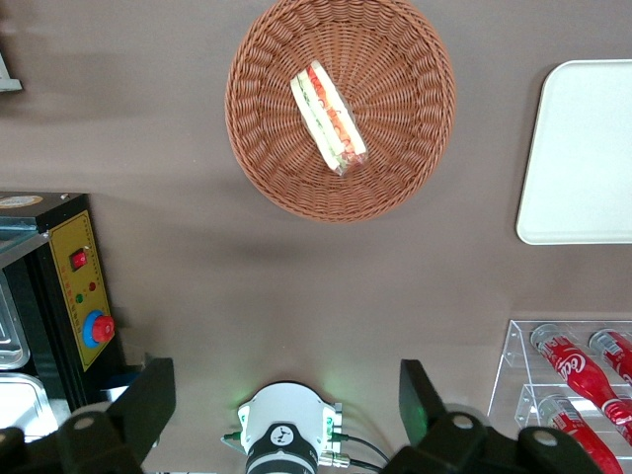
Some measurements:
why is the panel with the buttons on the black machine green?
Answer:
it's actually yellow, not green.
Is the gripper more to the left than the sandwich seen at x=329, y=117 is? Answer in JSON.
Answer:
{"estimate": true}
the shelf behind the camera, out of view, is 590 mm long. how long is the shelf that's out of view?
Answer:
590 mm
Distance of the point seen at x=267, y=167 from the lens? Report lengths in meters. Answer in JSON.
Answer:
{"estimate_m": 0.537}
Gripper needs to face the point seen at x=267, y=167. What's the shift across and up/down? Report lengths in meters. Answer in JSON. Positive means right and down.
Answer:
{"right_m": -0.058, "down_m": -0.093}
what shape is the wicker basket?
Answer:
it's round.
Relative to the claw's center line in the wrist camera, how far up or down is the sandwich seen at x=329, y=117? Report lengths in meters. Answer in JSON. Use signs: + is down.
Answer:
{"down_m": -0.150}
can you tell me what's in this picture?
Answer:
a top-down view of a grey surface with a wrapped sandwich in a wicker basket, a white tray, some red-labelled bottles in a clear holder, a black and yellow machine with buttons, and parts of a robot at the bottom.
